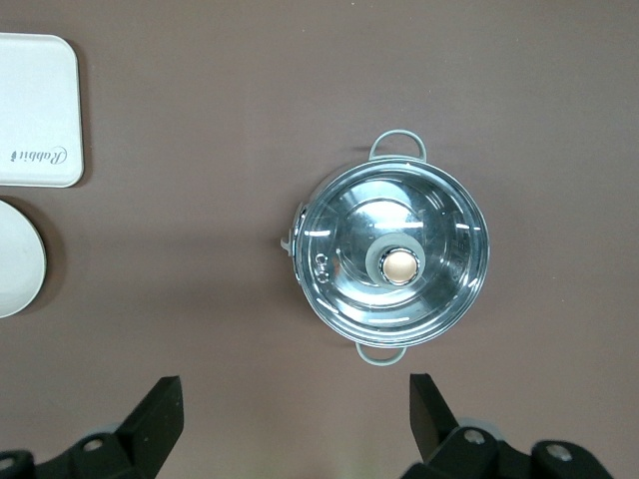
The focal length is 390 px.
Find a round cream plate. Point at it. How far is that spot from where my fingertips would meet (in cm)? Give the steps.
Where the fingertips would meet: pixel (296, 381), depth ≈ 16.4 cm
Round cream plate: pixel (15, 259), depth ≈ 61.5 cm
Ahead = object depth − fingertip depth = 61.5 − 16.4 = 45.1 cm
Right of the fingertips ≈ -48.2 cm
Down from the fingertips ≈ -2.9 cm
Straight-line distance = √(ahead² + right² + down²) = √(45.1² + (-48.2)² + (-2.9)²) = 66.1 cm
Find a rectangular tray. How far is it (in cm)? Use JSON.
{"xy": [35, 111], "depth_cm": 58.0}
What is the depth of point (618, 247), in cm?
60.7
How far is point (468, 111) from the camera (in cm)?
57.8
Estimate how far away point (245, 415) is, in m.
0.659
